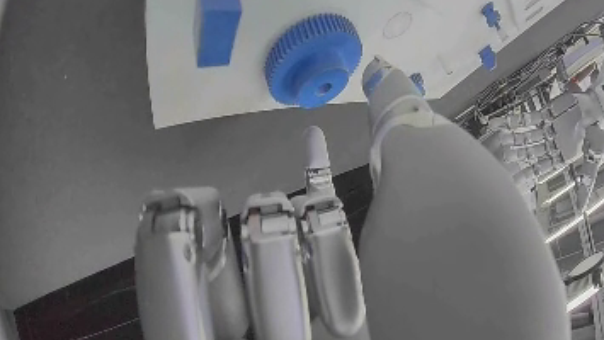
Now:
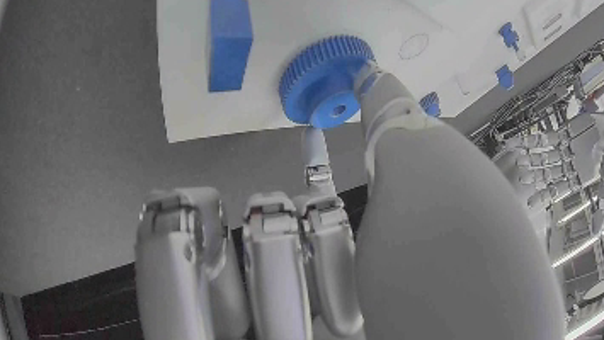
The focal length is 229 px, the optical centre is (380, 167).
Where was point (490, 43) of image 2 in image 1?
[473, 22]
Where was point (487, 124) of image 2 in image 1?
[472, 107]
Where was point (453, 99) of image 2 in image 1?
[437, 79]
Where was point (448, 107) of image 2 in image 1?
[432, 88]
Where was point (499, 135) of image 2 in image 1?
[483, 117]
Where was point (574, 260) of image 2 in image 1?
[559, 240]
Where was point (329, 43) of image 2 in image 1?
[313, 21]
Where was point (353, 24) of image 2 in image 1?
[337, 2]
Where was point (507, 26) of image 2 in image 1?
[489, 6]
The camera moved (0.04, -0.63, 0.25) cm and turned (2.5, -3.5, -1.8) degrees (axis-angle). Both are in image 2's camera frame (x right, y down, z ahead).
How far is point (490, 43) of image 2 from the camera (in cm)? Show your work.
In image 1: (473, 22)
Lens distortion: too large to triangulate
Depth: about 19.2 cm
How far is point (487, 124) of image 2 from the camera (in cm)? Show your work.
In image 1: (472, 107)
Lens distortion: too large to triangulate
Depth: about 70.3 cm
